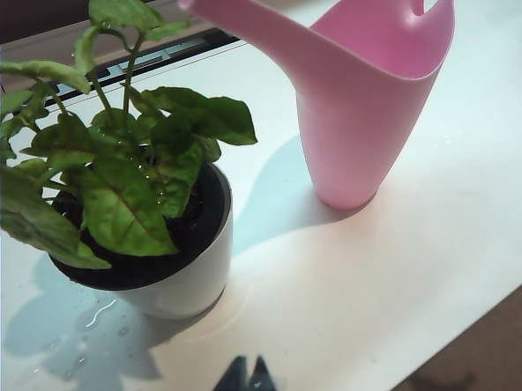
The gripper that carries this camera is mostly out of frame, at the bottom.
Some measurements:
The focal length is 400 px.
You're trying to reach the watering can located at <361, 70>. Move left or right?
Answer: right
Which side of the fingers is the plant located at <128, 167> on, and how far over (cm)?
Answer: left 7.8 centimeters
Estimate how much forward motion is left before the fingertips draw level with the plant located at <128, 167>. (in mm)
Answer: roughly 134 millimeters
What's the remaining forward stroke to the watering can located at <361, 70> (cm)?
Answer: roughly 21.9 centimeters
